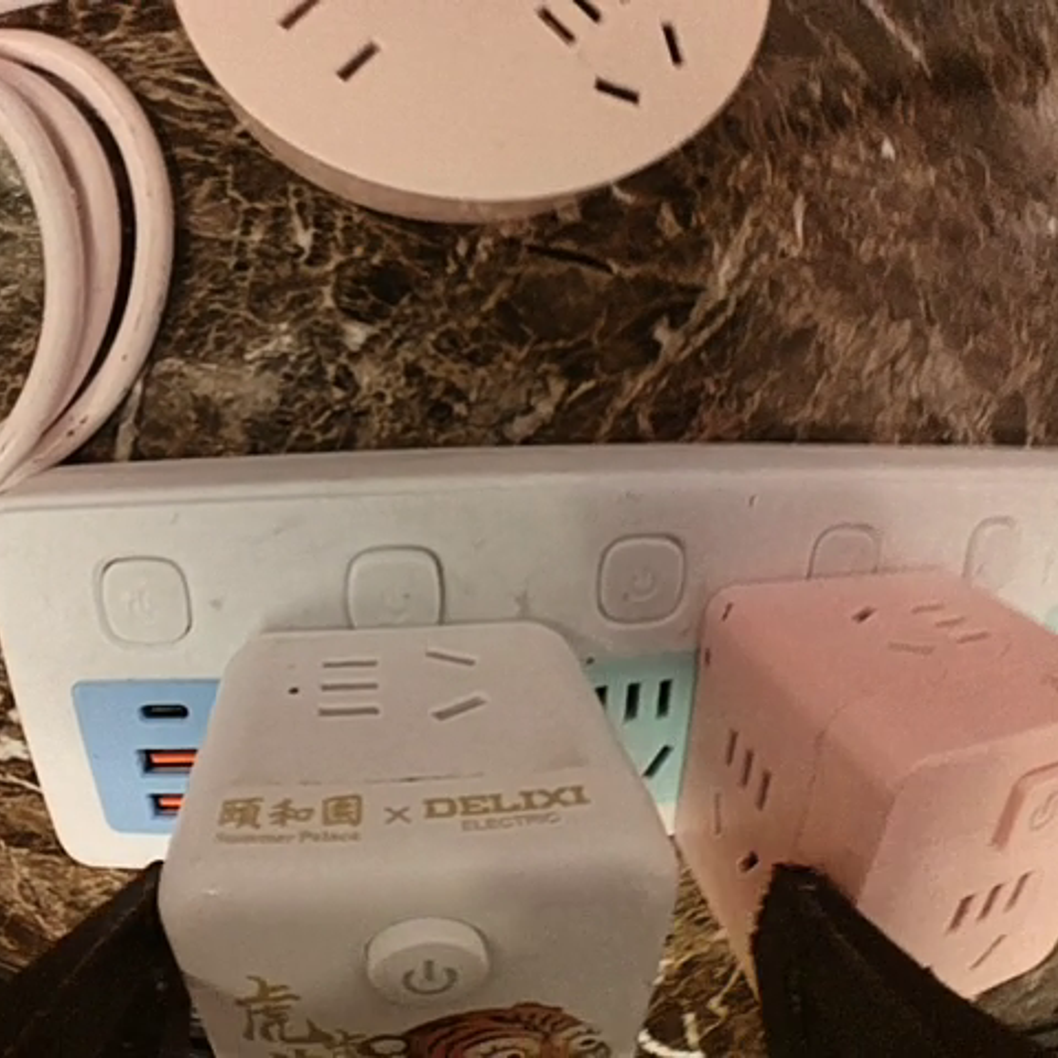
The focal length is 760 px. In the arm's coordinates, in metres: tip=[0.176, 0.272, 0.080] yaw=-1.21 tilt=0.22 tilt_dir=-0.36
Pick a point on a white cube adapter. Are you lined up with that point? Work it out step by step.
White cube adapter: pixel (413, 847)
Going straight down, the gripper lands at: (480, 914)
Gap right in the picture ≈ -0.009 m
Gap up in the picture ≈ 0.028 m
Picture right, in the arm's axes = (cos(yaw), sin(yaw)) = (cos(-1.21), sin(-1.21)) = (0.353, -0.936)
Picture up, in the arm's axes = (-sin(yaw), cos(yaw)) = (0.936, 0.353)
Move = gap right · picture right + gap up · picture up = -0.009 · (0.353, -0.936) + 0.028 · (0.936, 0.353) = (0.023, 0.018) m
Target = tip + move = (0.176, 0.272) + (0.023, 0.018) = (0.199, 0.290) m
Length of the move = √(0.023² + 0.018²) = 0.029 m
Lined up (within 0.02 m)? 0.029 ≥ 0.02, so no
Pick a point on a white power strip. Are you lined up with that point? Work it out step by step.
White power strip: pixel (133, 574)
Going straight down, the gripper lands at: (480, 914)
Gap right in the picture ≈ -0.051 m
Gap up in the picture ≈ 0.038 m
Picture right, in the arm's axes = (cos(yaw), sin(yaw)) = (cos(-1.21), sin(-1.21)) = (0.353, -0.936)
Picture up, in the arm's axes = (-sin(yaw), cos(yaw)) = (0.936, 0.353)
Move = gap right · picture right + gap up · picture up = -0.051 · (0.353, -0.936) + 0.038 · (0.936, 0.353) = (0.018, 0.061) m
Target = tip + move = (0.176, 0.272) + (0.018, 0.061) = (0.194, 0.333) m
Length of the move = √(0.018² + 0.061²) = 0.064 m
Lined up (within 0.02 m)? 0.064 ≥ 0.02, so no
